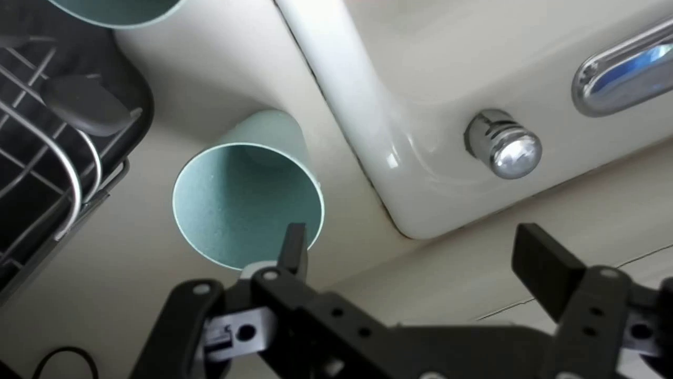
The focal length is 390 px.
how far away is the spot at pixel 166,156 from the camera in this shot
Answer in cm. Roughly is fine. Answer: 35 centimetres
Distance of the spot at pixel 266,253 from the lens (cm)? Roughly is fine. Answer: 26 centimetres
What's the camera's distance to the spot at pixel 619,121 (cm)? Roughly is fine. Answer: 34 centimetres
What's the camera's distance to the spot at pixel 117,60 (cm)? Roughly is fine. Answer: 28 centimetres
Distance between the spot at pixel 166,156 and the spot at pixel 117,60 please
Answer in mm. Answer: 92 millimetres
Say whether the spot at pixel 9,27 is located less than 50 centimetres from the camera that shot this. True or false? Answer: True
